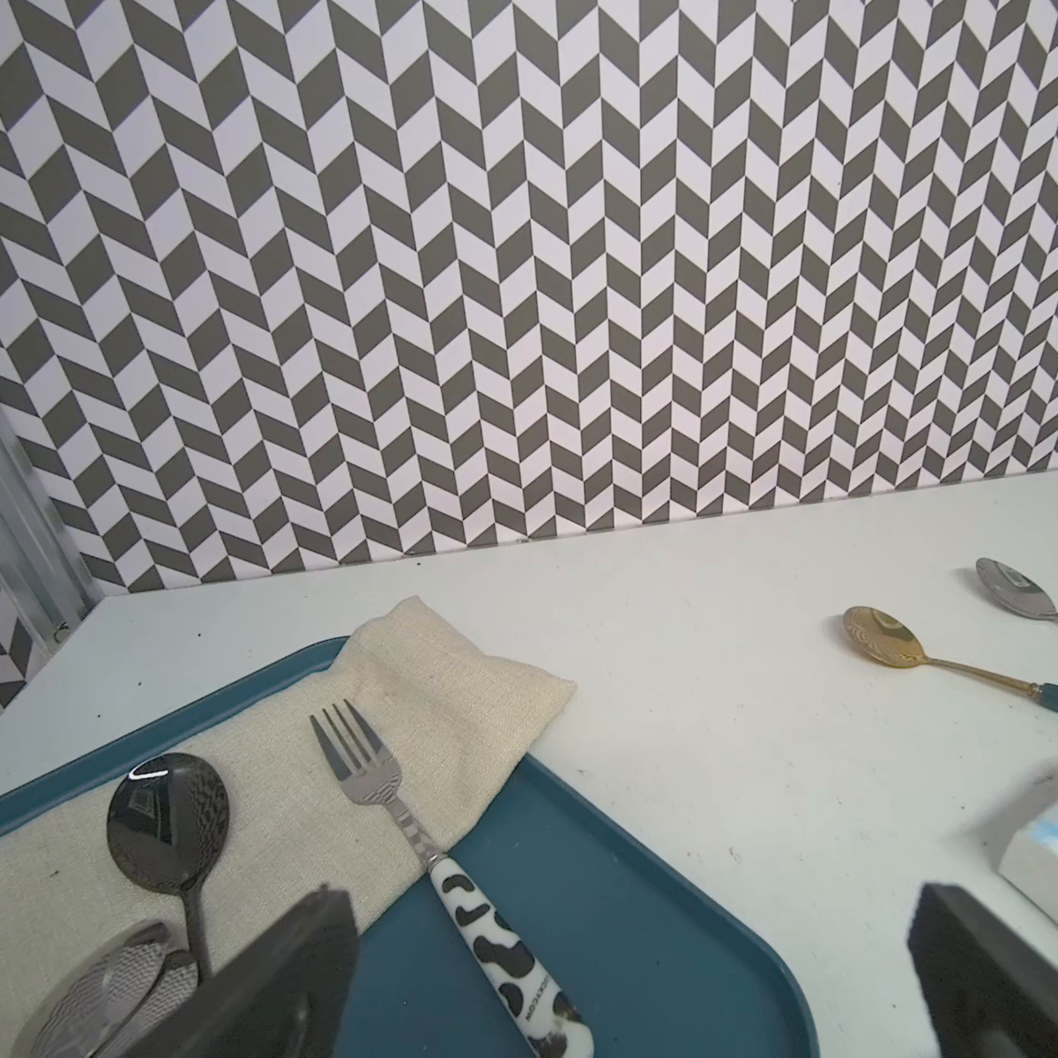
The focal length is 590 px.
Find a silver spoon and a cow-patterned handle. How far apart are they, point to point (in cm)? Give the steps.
Silver spoon: pixel (168, 809), depth ≈ 26.1 cm
Cow-patterned handle: pixel (545, 1016), depth ≈ 19.4 cm
Offset across the image ≈ 17.5 cm
Depth offset = 26.1 − 19.4 = 6.7 cm
Total distance = √(offset across the image² + depth offset²) = √(17.5² + 6.7²) = 18.7 cm
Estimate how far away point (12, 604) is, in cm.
41.0
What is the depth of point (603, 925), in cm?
22.6
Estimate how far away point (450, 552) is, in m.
0.51
